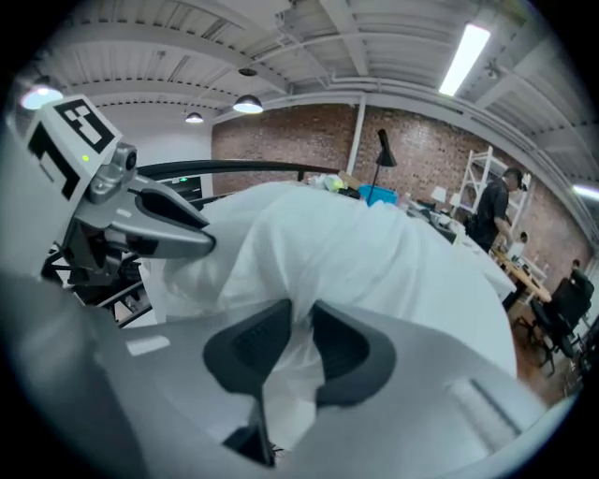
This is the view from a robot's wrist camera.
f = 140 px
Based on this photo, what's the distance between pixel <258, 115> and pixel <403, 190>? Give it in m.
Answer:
4.19 m
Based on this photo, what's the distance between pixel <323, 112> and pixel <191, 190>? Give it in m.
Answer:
5.56 m
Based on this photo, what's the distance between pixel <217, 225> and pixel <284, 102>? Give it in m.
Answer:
4.15 m
